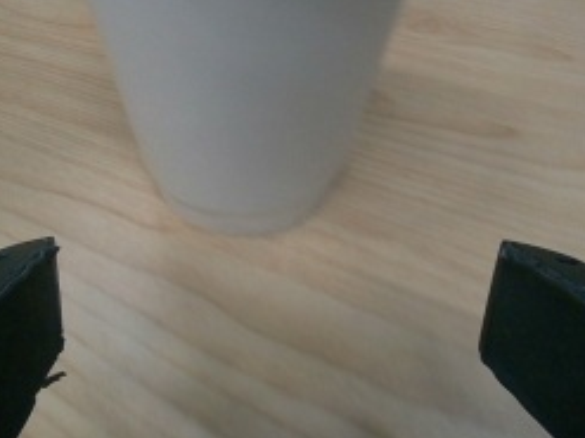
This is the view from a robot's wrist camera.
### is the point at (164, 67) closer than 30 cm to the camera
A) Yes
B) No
A)

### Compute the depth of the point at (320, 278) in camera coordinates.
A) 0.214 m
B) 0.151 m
B)

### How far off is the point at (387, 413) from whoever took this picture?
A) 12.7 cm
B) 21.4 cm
A)

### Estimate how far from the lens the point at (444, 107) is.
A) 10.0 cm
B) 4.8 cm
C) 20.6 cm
C)

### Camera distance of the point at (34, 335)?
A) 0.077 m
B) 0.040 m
A)

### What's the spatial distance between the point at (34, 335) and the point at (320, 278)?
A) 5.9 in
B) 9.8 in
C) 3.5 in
C)

